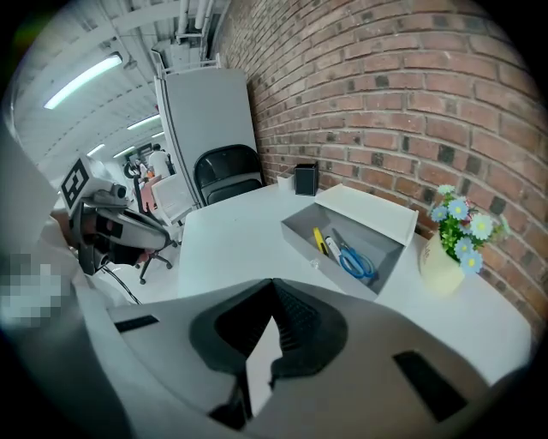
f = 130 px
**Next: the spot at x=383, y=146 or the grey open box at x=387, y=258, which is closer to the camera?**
the grey open box at x=387, y=258

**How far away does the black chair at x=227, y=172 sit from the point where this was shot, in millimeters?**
769 millimeters

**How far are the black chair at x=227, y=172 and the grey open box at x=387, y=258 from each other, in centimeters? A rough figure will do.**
86 centimeters

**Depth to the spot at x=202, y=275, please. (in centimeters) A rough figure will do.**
26 centimeters

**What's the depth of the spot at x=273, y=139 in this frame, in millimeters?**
758 millimeters

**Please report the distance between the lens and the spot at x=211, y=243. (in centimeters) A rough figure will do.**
36 centimeters

